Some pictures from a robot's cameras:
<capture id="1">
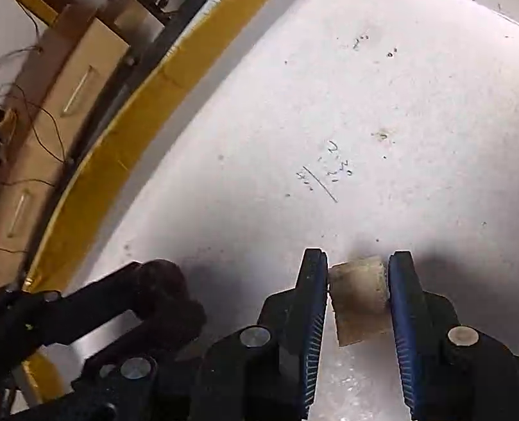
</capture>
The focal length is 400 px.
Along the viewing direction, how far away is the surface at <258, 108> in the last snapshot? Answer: 18.3 cm
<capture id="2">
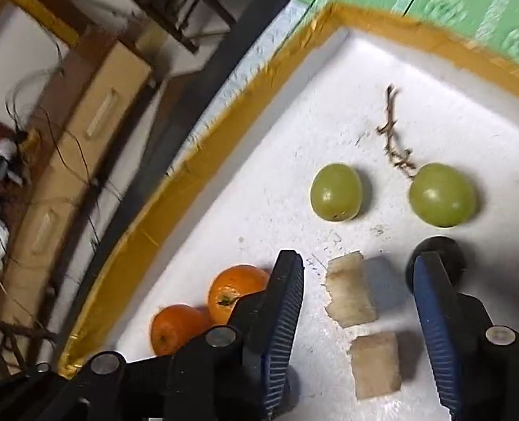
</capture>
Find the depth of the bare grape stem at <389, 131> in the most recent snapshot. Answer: 18.1 cm
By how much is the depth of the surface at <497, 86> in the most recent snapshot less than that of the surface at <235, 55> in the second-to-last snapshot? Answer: 5.6 cm
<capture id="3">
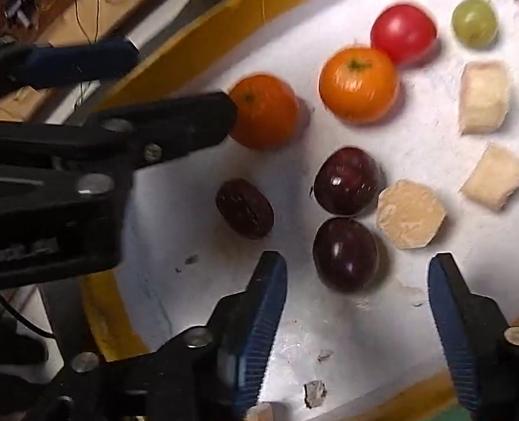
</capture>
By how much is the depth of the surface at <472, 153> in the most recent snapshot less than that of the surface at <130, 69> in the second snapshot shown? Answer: 139.3 cm
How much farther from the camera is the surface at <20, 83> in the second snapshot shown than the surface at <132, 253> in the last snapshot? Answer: 139.0 cm
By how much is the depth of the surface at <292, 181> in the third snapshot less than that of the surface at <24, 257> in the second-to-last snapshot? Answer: 135.1 cm
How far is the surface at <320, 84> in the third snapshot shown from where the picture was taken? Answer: 16.2 cm
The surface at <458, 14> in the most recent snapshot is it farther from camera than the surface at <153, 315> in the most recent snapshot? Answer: no
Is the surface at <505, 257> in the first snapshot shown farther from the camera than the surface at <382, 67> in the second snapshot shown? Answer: no
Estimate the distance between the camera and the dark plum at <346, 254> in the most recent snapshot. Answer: 14.0 cm
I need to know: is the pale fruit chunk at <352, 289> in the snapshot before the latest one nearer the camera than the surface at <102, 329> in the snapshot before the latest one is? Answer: yes
